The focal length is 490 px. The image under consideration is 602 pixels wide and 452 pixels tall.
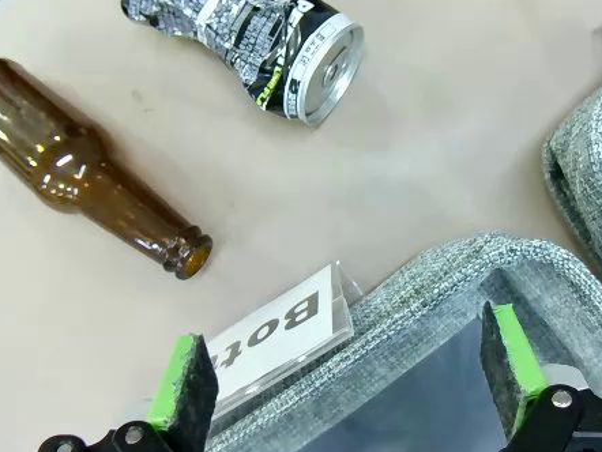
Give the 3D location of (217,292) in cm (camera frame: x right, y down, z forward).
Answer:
(-4.5, 3.6, 26.3)

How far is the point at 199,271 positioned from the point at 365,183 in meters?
0.101

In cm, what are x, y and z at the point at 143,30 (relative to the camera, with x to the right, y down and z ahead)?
(-9.9, -12.1, 28.2)

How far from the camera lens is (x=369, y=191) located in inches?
9.83

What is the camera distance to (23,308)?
28.9 centimetres

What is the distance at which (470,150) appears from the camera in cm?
24.0

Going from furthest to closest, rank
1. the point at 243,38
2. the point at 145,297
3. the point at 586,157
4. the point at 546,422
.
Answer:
the point at 145,297 → the point at 243,38 → the point at 586,157 → the point at 546,422

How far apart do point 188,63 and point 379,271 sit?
0.161 meters

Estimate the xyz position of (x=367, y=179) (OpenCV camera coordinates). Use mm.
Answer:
(34, -24, 250)

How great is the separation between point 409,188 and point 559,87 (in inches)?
3.93

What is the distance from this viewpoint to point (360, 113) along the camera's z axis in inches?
9.95

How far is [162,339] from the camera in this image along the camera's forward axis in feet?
0.880

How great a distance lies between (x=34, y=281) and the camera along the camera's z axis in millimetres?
288

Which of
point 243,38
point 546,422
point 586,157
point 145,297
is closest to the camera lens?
point 546,422

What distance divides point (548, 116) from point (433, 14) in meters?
0.084

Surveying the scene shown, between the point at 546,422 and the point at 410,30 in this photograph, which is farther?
the point at 410,30

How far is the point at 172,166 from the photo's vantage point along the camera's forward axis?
0.892 feet

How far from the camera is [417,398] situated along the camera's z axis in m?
0.236

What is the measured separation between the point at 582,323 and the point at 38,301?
30.2cm

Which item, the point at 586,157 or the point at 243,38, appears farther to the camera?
the point at 243,38

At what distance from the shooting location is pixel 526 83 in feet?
0.772

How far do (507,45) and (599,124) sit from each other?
108 millimetres

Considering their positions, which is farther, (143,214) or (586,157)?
(143,214)
